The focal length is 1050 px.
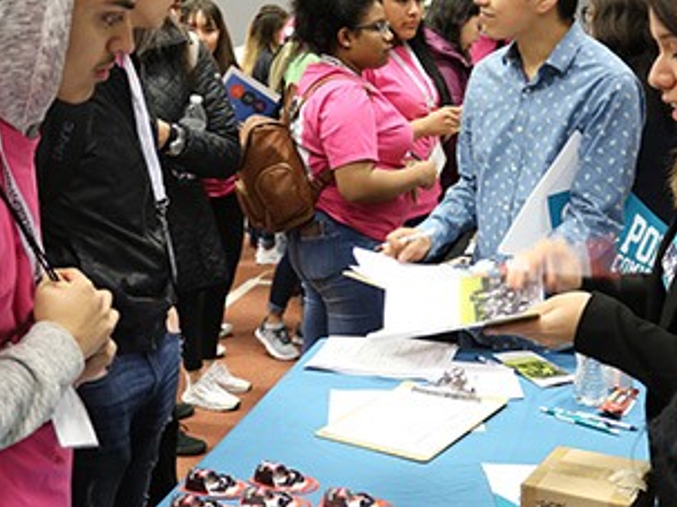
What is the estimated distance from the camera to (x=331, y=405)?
218cm

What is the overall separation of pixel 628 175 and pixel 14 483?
68.1 inches

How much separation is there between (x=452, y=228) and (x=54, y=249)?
1.14m

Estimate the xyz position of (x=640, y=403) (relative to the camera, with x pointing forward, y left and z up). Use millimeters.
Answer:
(2182, -622, -310)

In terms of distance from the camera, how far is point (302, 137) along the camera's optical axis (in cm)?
341

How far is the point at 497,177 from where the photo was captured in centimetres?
275

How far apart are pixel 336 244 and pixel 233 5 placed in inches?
302

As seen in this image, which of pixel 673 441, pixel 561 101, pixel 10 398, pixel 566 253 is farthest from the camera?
pixel 561 101

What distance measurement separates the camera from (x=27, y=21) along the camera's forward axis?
1230 millimetres

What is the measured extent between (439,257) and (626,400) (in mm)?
994

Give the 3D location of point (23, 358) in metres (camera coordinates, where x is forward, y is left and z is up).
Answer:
(1.22, 0.37, -0.12)

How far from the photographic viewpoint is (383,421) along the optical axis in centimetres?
209

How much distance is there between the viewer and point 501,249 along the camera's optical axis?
2.09 meters

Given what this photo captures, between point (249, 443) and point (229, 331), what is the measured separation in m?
3.81

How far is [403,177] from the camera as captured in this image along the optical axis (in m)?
3.32

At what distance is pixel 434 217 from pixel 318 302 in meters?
0.82

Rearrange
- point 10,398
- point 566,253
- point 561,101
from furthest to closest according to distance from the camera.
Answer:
point 561,101 → point 566,253 → point 10,398

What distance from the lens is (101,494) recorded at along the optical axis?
2.14 m

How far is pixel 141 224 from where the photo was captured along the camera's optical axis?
89.5 inches

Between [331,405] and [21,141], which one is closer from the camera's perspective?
[21,141]

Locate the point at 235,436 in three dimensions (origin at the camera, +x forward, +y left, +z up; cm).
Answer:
(203, 20, -36)

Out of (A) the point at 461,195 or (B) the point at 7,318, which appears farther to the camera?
(A) the point at 461,195

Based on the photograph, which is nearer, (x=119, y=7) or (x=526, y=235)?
(x=119, y=7)
